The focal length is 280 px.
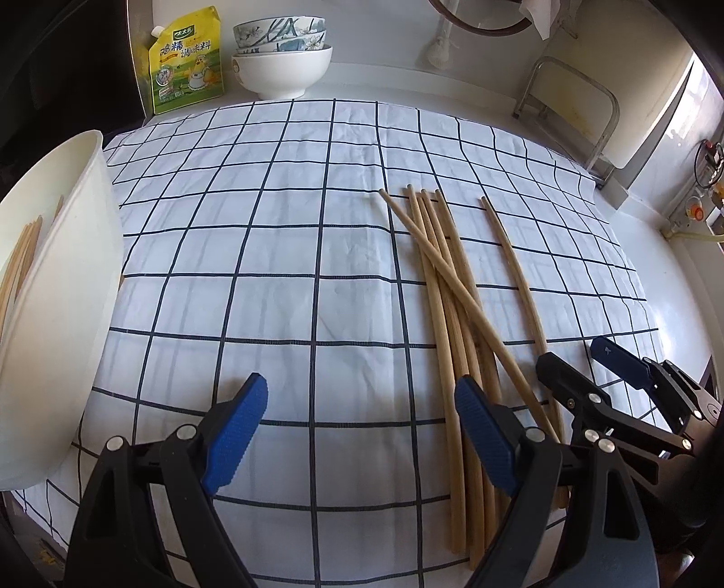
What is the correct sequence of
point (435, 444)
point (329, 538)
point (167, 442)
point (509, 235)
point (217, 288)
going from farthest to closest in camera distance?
point (509, 235) > point (217, 288) > point (435, 444) > point (329, 538) > point (167, 442)

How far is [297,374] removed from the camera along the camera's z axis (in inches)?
4.79

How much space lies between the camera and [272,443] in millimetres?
104

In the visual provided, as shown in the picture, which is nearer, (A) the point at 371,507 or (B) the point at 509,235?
(A) the point at 371,507

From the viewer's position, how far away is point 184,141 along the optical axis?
213mm

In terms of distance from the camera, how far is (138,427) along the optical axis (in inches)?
3.70

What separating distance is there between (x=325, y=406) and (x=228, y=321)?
65mm

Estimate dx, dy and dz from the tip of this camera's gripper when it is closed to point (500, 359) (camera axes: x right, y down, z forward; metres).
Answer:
(0.073, -0.005, 0.000)

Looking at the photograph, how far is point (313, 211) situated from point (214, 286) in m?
0.080

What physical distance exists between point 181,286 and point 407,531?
17.2cm

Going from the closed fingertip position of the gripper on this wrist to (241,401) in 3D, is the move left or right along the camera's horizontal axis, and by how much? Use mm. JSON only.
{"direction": "left", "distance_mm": 42}

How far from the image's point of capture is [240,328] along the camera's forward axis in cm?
12.9

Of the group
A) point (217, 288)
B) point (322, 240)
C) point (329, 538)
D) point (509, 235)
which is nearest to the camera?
point (329, 538)

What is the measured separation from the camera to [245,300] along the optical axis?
13.7 centimetres

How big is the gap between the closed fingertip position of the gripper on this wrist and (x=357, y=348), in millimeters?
13

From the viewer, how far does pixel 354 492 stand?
0.098 metres

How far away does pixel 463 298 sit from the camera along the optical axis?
14.4cm

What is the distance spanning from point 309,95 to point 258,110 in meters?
0.113

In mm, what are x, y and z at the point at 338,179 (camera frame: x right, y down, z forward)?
(-18, -93, 194)

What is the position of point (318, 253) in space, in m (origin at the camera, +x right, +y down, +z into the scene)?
(-0.025, -0.029, 0.157)

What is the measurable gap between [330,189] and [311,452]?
0.550 ft

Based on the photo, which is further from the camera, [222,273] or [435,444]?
[222,273]

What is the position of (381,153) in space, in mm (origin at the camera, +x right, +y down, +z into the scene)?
(18, -135, 223)

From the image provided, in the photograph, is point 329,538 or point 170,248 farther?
point 170,248

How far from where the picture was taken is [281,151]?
209mm

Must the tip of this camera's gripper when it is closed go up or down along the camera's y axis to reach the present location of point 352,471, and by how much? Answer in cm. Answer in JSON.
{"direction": "down", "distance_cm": 3.7}

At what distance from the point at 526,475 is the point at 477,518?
68mm
